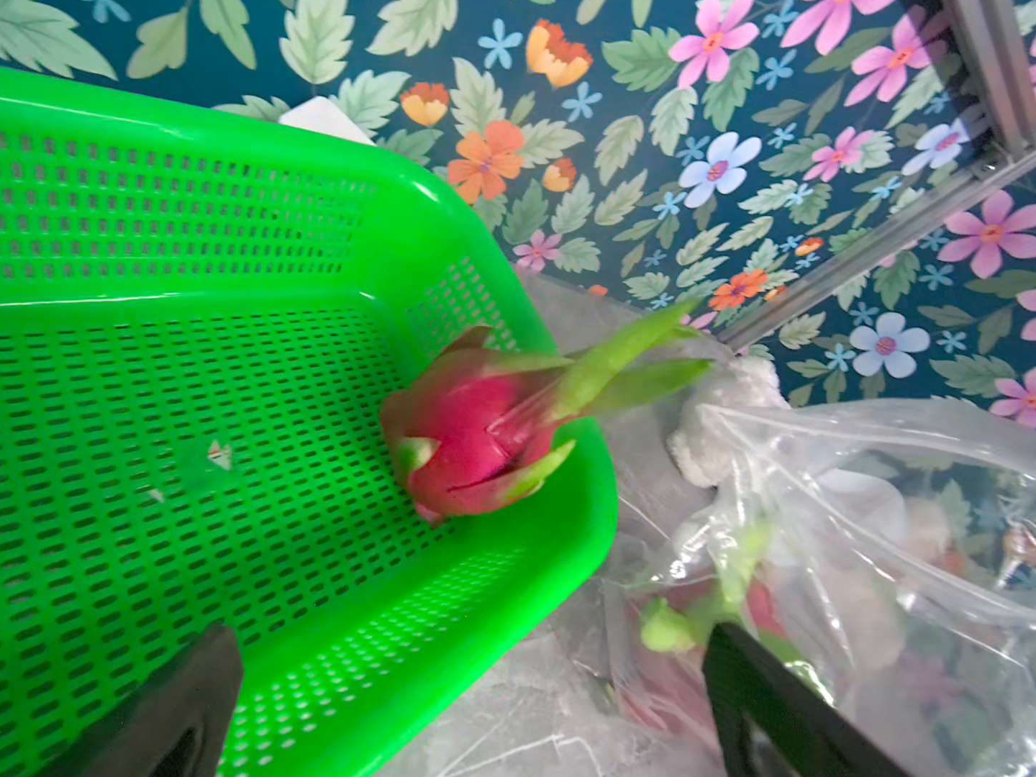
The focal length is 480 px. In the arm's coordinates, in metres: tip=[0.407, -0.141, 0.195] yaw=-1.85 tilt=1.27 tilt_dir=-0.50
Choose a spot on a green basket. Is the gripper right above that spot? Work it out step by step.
Green basket: pixel (113, 279)
Where the gripper would land: (297, 728)
Error right in the image ≈ -0.133 m
Error up in the image ≈ 0.184 m
Image right, in the arm's axes = (cos(yaw), sin(yaw)) = (cos(-1.85), sin(-1.85)) = (-0.276, -0.961)
Image up, in the arm's axes = (-sin(yaw), cos(yaw)) = (0.961, -0.276)
Move = error right * image right + error up * image up = -0.133 * (-0.276, -0.961) + 0.184 * (0.961, -0.276) = (0.214, 0.077) m
New position = tip + move = (0.407, -0.141) + (0.214, 0.077) = (0.621, -0.064) m
Distance to move = sqrt(0.214^2 + 0.077^2) = 0.227 m
Lined up (within 0.02 m)? 0.227 >= 0.02, so no
